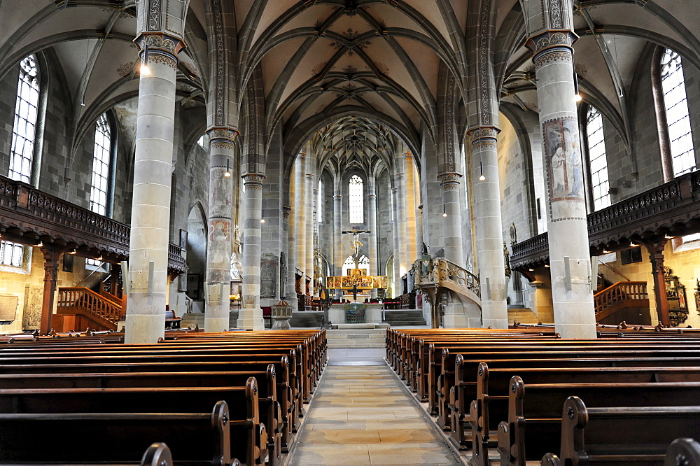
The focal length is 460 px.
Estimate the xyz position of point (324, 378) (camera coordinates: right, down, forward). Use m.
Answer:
(-0.52, 2.95, 9.34)

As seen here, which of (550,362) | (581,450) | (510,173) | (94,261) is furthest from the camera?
(510,173)

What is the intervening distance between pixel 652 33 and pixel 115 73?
20.2m

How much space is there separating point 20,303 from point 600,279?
73.6 feet

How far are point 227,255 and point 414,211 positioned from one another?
2095 cm

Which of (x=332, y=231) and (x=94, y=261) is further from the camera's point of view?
(x=332, y=231)

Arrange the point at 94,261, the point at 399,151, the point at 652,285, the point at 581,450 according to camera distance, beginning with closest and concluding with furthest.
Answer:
1. the point at 581,450
2. the point at 652,285
3. the point at 94,261
4. the point at 399,151

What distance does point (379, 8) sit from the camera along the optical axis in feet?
61.8

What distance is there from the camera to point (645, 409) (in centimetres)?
242

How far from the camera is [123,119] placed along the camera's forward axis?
22984 millimetres

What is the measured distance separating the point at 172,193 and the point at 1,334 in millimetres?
10171

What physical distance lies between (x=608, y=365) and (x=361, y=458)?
7.75 ft

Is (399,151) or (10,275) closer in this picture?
(10,275)

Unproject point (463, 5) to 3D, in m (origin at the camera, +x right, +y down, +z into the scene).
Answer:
(3.83, -7.65, 15.56)

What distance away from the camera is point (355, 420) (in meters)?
5.74

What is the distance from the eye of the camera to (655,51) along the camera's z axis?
55.5 feet

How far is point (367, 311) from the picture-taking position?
2078cm

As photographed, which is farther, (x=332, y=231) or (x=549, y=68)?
(x=332, y=231)

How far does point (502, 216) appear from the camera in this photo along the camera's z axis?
90.1ft

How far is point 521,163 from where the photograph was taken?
2386 centimetres

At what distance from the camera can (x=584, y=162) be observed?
21047 mm

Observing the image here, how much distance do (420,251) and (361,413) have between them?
978 inches

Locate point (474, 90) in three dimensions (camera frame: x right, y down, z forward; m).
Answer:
(4.12, -4.72, 15.32)
